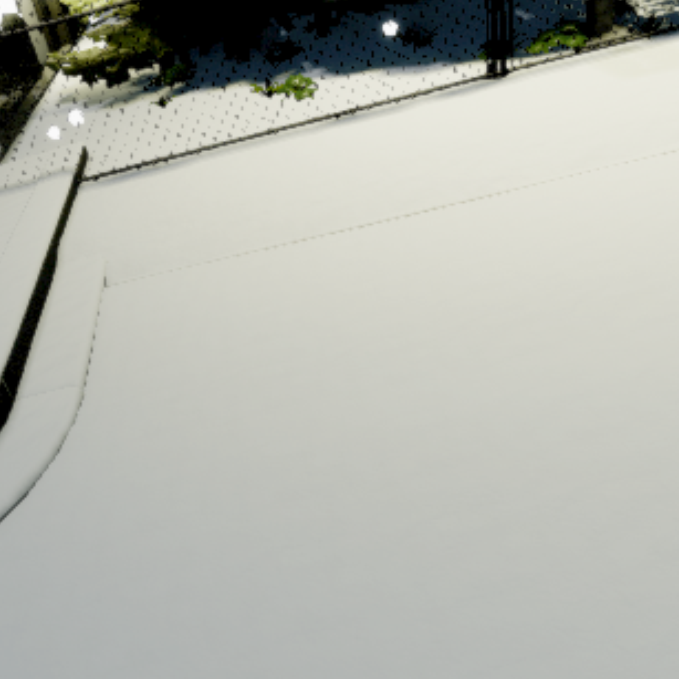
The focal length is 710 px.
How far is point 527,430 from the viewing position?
3.26 metres

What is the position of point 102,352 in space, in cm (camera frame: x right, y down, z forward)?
(-150, 8, 429)

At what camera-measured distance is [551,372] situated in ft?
11.7

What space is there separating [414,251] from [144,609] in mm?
2882

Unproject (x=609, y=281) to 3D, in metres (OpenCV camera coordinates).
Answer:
(1.42, -0.31, 4.10)

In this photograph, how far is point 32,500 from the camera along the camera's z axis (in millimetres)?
3266

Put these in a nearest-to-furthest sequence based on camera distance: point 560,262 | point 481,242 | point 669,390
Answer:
point 669,390 → point 560,262 → point 481,242

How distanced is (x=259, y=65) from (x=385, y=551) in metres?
7.89

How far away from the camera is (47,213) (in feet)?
18.3

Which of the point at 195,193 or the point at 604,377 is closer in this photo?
the point at 604,377

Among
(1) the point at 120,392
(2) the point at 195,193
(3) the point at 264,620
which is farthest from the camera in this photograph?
(2) the point at 195,193

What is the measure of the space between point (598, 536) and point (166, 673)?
5.41ft

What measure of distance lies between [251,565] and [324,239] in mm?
2777

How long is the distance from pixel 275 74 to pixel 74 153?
2936 mm

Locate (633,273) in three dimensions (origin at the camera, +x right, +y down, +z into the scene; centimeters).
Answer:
(156, -36, 414)

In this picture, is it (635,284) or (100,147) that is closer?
(635,284)

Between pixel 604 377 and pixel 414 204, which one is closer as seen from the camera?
pixel 604 377

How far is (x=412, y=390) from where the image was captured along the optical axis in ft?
11.8

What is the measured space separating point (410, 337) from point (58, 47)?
39.4 feet

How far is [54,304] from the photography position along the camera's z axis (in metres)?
4.74

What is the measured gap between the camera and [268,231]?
5313 millimetres

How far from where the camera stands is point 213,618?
8.63ft

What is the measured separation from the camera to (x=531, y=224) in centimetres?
479
